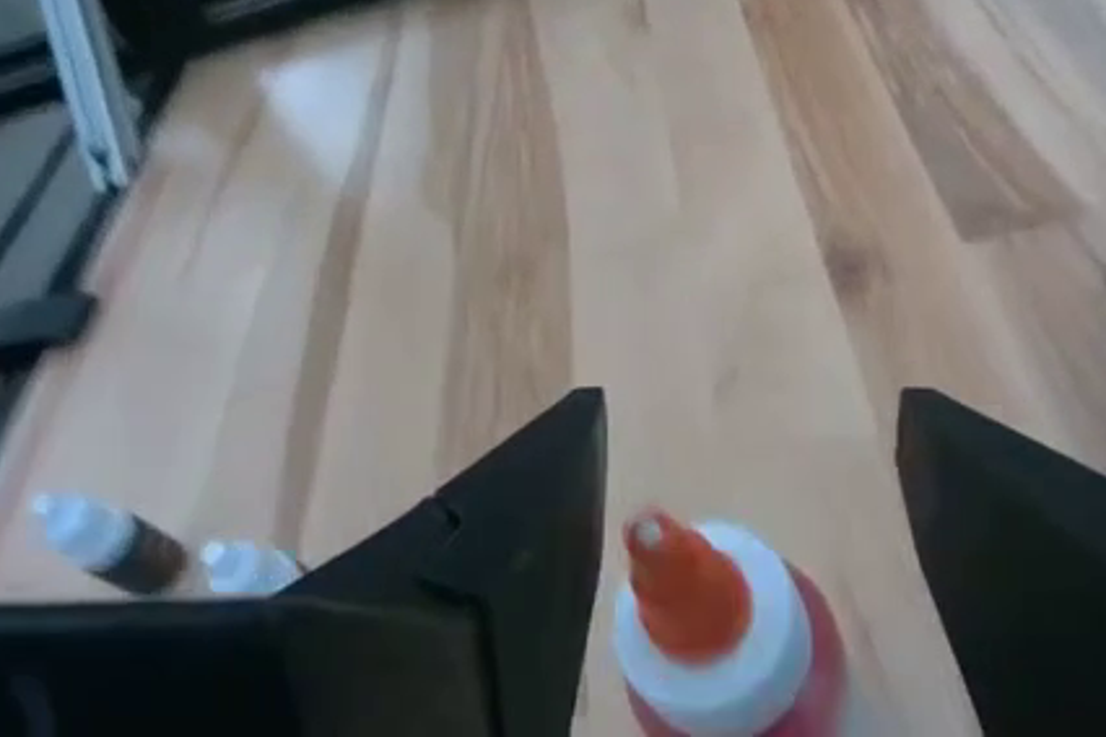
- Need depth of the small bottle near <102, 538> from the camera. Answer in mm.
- approximately 239mm
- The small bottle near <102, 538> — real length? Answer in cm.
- approximately 4.7cm
